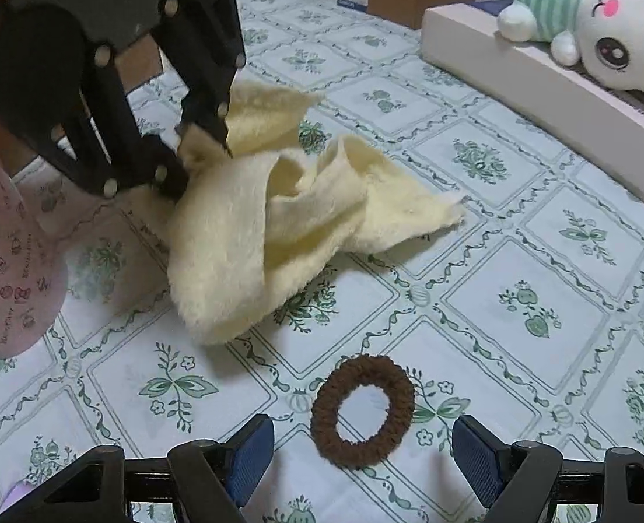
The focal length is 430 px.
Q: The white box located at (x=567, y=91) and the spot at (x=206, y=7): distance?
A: 29 cm
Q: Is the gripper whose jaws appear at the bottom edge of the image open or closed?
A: The gripper at the bottom edge is open.
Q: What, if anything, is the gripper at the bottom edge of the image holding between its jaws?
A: Nothing.
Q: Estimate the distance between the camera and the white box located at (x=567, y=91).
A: 31 cm
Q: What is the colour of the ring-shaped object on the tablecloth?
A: The ring-shaped object is brown.
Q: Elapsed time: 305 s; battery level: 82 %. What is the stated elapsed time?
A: The stated elapsed time is 305 s.
